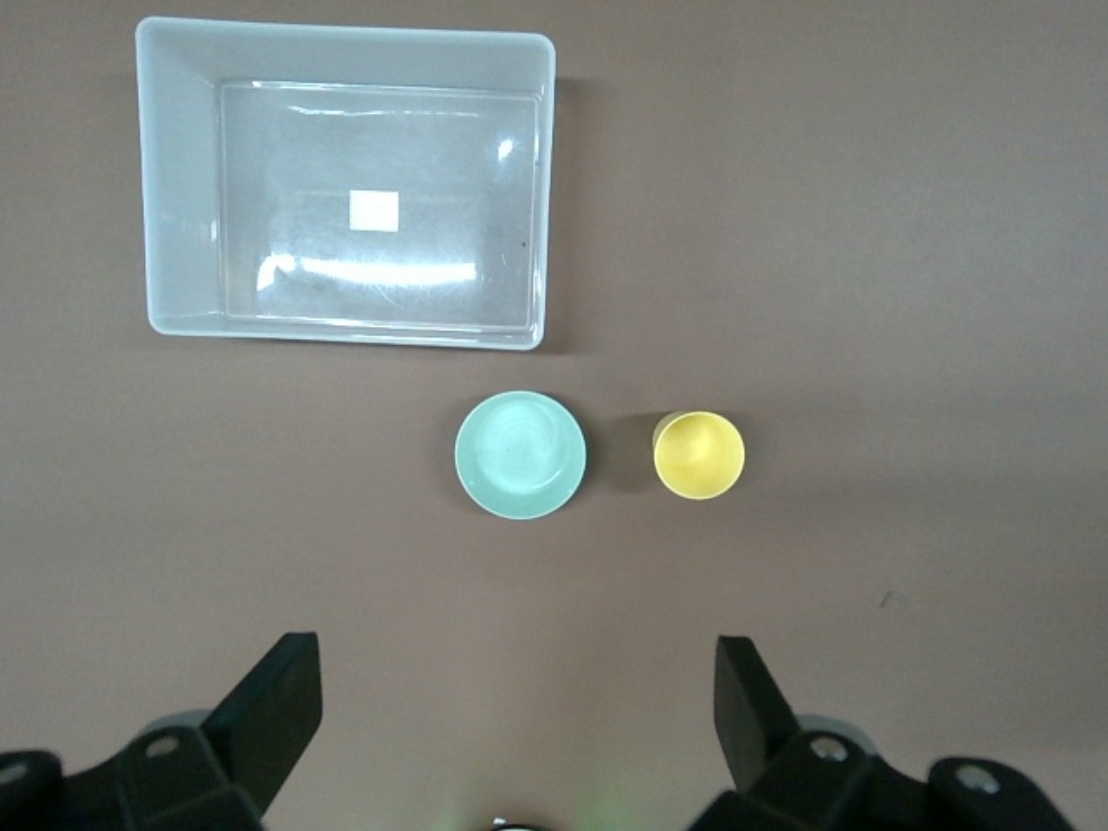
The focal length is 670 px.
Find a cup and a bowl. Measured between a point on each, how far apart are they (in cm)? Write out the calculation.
Cup: at (698, 454), depth ≈ 63.1 cm
Bowl: at (521, 454), depth ≈ 65.9 cm
Offset in the image plane ≈ 16.7 cm
Depth offset = 65.9 − 63.1 = 2.8 cm
Straight-line distance = √(offset in the image plane² + depth offset²) = √(16.7² + 2.8²) = 16.9 cm
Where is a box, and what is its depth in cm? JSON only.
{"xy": [173, 193], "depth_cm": 55.5}
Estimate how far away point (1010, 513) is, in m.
0.670
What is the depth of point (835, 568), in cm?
67.8
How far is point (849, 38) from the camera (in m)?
0.603
